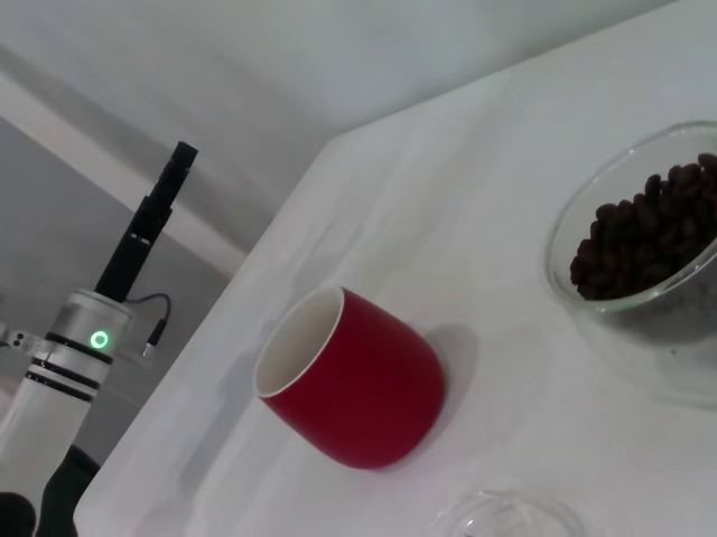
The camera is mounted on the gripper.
The depth at the red cup @ (359,387) is 343 millimeters.
Of the point at (645,503) and the point at (461,295), the shallower in depth is the point at (645,503).
The real-world distance between the red cup @ (359,387) and the point at (319,300) is approximately 63 millimeters.
Looking through the camera, the point at (188,368) is about 777 millimeters away.
In the real scene, the point at (613,101) and the point at (461,295) are separated by 158 millimeters, point to point.
The z-distance from the camera to the point at (613,101) is 435 millimeters.
